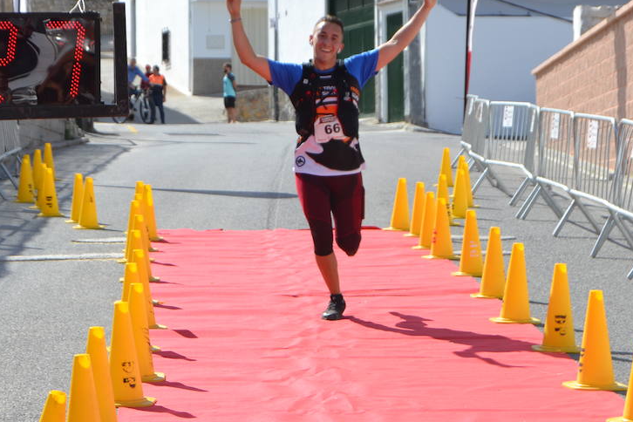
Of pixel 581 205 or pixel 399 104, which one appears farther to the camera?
pixel 399 104

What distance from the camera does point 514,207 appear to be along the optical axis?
16222mm

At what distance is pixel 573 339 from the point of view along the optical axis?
328 inches

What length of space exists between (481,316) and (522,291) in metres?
0.35

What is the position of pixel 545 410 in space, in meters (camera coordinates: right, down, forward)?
(1.15, 1.00, 6.87)

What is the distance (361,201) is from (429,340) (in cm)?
119

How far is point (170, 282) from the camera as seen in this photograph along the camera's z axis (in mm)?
10863

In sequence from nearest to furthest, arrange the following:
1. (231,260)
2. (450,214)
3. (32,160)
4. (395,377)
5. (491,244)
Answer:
(395,377) < (491,244) < (231,260) < (450,214) < (32,160)

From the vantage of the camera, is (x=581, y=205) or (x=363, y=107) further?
(x=363, y=107)

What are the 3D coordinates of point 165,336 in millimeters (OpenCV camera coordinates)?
(-980, 810, 8722)

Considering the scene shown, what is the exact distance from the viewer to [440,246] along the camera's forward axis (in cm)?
1221

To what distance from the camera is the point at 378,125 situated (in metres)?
35.6

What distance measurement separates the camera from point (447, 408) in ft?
22.5

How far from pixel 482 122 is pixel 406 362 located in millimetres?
10199

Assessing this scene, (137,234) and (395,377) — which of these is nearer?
(395,377)

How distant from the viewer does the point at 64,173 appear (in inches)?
812

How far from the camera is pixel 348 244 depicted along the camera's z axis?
9.15m

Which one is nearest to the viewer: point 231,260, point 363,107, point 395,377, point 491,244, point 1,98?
point 1,98

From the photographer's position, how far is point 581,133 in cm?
1409

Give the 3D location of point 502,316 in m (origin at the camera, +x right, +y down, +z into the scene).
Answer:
(1.27, 0.71, 9.28)

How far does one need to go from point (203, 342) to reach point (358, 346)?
991 mm

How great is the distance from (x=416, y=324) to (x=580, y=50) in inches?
554

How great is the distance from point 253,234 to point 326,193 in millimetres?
4867
